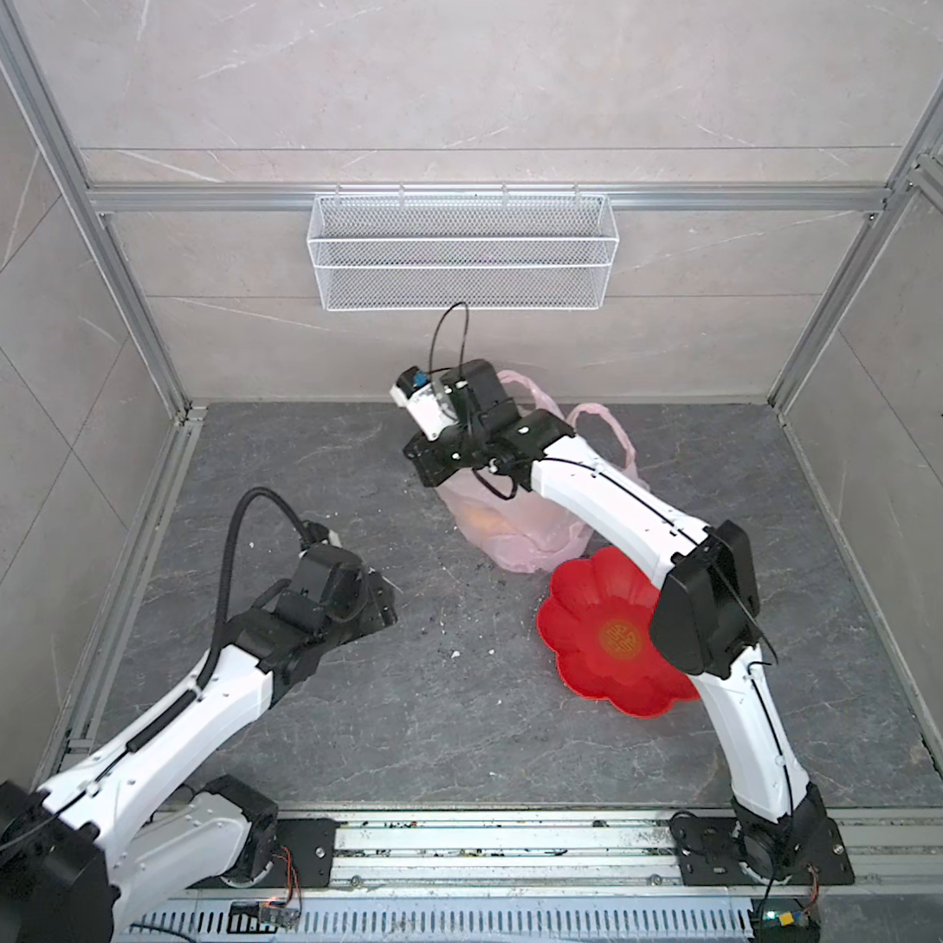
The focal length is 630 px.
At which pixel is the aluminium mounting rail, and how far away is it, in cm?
(895, 855), 76.5 cm
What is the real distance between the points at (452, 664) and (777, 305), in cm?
82.6
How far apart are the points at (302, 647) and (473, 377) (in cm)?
33.2
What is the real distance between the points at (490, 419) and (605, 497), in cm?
16.6
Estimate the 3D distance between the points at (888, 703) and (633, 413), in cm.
60.4
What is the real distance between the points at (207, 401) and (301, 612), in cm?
74.5
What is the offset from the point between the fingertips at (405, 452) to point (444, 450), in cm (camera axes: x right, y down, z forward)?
5.7, -0.1, -10.9
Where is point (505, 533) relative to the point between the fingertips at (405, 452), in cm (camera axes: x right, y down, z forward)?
14.9, 12.6, 7.3
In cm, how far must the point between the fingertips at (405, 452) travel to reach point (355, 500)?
21.5
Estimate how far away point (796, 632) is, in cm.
93.9
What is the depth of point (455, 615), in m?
0.950
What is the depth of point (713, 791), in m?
0.801
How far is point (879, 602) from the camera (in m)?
1.019
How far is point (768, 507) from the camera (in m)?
1.085
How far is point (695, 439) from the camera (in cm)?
117.7
